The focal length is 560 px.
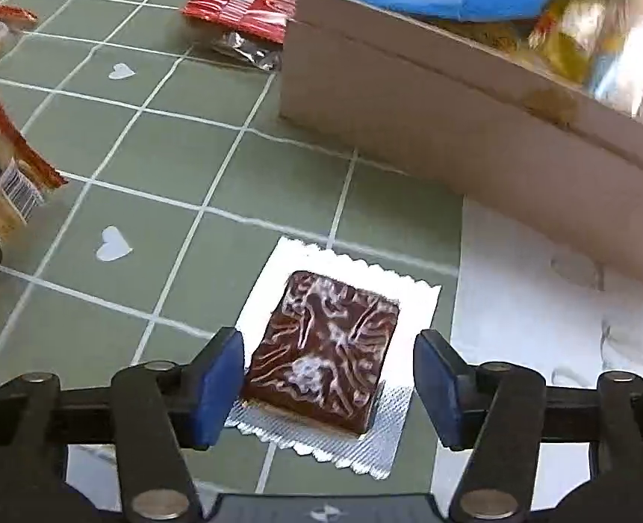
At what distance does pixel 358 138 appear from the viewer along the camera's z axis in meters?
0.233

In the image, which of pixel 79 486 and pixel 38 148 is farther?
pixel 38 148

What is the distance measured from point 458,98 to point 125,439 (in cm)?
17.1

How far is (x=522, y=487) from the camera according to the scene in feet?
0.207

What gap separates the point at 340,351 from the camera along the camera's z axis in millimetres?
170

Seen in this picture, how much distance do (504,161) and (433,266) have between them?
0.051 m

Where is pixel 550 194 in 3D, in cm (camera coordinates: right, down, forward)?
(9.1, -2.5, 20.7)

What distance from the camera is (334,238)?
0.678 feet

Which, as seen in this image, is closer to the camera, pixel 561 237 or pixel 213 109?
pixel 561 237

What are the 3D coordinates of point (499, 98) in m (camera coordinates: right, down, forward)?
(0.065, -0.059, 0.190)

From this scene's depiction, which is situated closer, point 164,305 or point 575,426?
point 575,426

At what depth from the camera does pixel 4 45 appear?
261mm

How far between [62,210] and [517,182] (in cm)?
18.1

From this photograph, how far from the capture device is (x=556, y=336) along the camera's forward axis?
7.57 inches

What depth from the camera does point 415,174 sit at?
231 millimetres

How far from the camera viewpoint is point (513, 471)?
0.218 feet

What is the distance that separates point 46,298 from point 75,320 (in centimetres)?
1.5

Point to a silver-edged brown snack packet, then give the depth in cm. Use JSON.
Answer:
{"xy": [327, 355], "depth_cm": 16.9}
